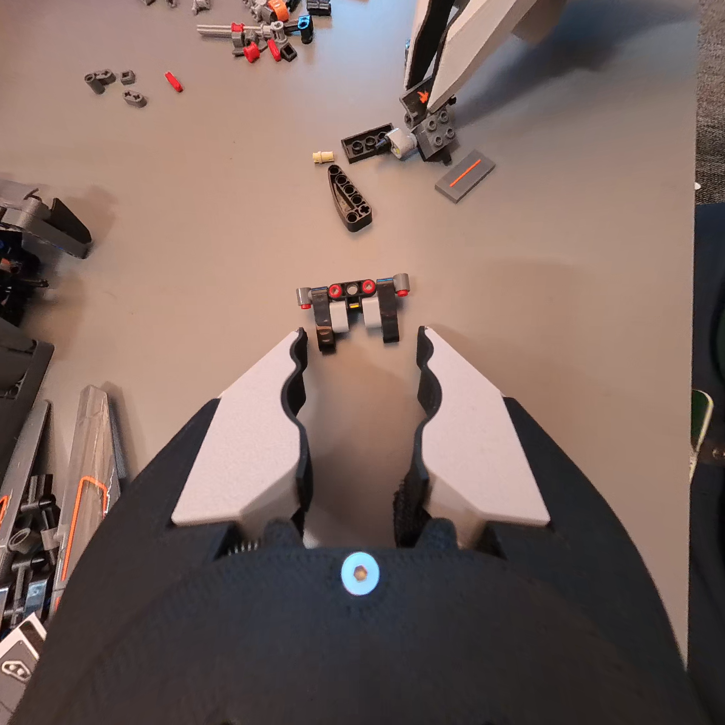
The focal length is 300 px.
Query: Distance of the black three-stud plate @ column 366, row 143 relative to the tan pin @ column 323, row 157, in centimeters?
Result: Close to 2.8 centimeters.
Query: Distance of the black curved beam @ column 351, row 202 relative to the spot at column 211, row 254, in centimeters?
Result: Close to 8.4 centimeters.
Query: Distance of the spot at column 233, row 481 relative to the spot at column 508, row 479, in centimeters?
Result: Close to 6.1 centimeters.
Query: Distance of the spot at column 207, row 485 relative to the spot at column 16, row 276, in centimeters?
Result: Close to 18.9 centimeters.
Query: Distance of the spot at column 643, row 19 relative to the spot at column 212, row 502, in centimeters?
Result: Close to 33.9 centimeters.
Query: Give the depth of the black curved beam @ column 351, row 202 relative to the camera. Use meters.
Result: Somewhere near 0.165 meters.
